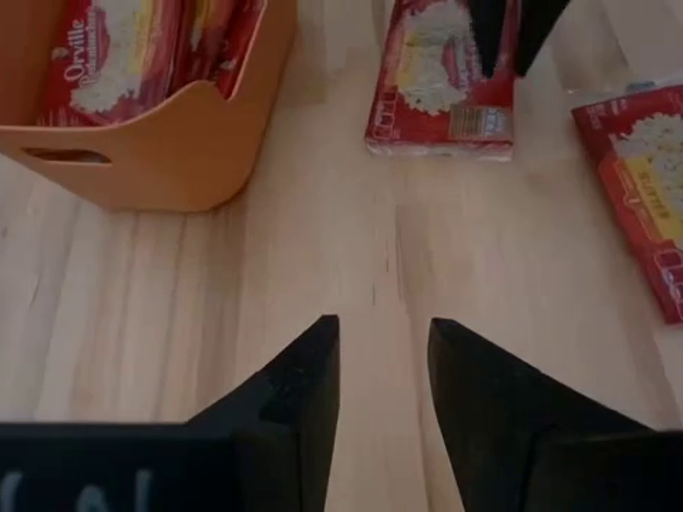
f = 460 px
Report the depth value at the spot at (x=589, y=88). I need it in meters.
Somewhere near 0.338 m.
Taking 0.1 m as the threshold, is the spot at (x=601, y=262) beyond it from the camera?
Yes.
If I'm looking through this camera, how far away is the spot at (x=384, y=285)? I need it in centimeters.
Somewhere near 29.9 cm.
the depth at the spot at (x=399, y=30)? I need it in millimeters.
380 mm.
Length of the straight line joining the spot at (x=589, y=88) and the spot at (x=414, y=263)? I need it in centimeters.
I'd say 19.1 cm.
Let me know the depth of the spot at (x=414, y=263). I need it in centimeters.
About 30.2 cm from the camera.
